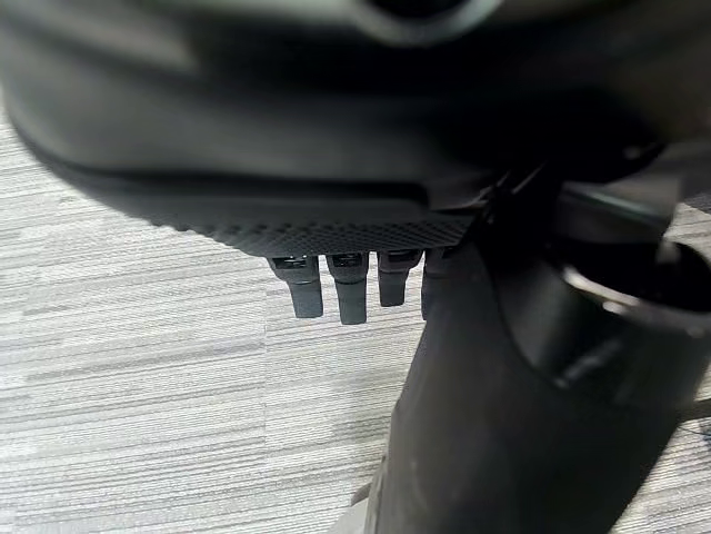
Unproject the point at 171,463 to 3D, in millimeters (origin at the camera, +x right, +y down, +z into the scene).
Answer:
(-332, 304, 555)

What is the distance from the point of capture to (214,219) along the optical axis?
2.73 inches

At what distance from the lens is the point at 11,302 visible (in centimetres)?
66.0

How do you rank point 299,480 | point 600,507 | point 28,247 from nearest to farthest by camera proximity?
point 600,507
point 299,480
point 28,247

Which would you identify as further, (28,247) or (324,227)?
(28,247)

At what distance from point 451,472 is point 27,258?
969 millimetres

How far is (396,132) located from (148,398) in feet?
2.319

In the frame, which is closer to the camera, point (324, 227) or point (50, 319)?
point (324, 227)

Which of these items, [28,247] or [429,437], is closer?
[429,437]

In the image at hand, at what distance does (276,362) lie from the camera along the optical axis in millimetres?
610

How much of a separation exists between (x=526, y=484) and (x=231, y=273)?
687mm

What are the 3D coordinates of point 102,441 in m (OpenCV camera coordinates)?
(-0.458, 0.275, 0.568)

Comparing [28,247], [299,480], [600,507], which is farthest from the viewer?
[28,247]

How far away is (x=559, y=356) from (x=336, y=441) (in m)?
0.577

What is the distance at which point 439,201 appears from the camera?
0.215ft

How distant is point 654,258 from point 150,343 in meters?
0.740

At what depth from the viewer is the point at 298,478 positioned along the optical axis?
54.4cm

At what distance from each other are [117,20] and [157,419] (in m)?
0.692

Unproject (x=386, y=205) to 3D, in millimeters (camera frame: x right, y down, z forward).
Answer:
(3, -14, 65)

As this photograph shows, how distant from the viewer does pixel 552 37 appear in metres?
0.043

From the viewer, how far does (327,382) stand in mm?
596

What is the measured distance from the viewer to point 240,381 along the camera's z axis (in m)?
0.599

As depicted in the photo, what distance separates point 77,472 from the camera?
55.2 centimetres
